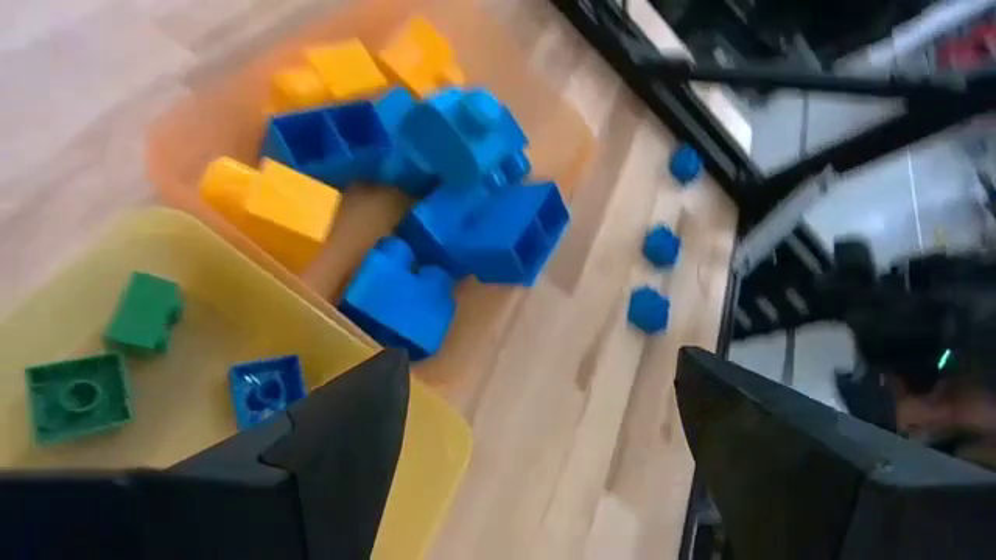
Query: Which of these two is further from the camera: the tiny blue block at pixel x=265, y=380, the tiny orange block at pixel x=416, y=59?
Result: The tiny orange block
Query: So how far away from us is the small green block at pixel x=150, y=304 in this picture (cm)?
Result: 22.2 cm
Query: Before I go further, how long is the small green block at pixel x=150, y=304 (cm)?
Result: 3.3 cm
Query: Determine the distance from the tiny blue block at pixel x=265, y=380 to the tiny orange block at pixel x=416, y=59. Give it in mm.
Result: 243 mm
